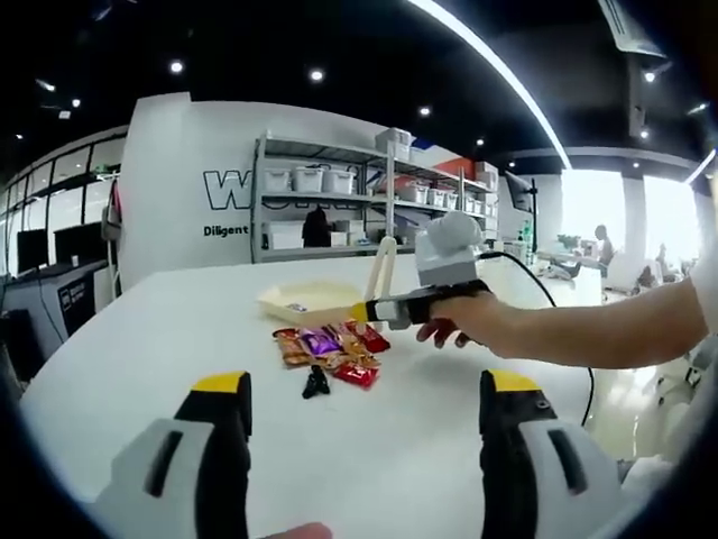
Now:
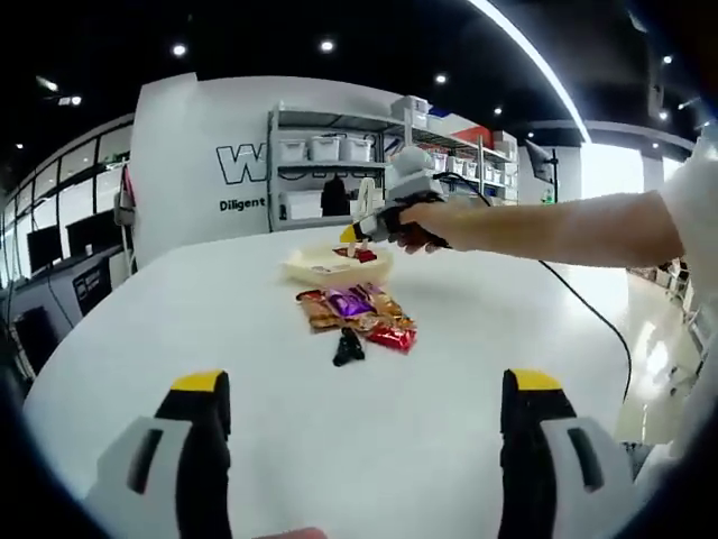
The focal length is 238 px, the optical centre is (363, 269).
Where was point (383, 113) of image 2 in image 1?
[367, 146]
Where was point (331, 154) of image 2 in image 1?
[314, 185]
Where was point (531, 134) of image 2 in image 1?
[512, 163]
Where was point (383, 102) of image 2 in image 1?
[367, 134]
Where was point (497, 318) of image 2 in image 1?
[458, 356]
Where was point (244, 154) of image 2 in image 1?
[229, 180]
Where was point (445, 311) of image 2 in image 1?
[409, 350]
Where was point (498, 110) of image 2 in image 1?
[480, 141]
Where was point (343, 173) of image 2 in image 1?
[326, 204]
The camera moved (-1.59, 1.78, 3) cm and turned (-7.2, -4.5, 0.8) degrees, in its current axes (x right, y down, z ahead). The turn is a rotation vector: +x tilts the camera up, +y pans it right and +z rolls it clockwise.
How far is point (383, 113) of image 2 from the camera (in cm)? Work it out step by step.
Match in image 1: (367, 146)
Lens distortion: too large to triangulate
Estimated depth ≈ 282.5 cm
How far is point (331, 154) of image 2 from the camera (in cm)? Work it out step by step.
Match in image 1: (314, 185)
Lens distortion: too large to triangulate
Estimated depth ≈ 205.5 cm
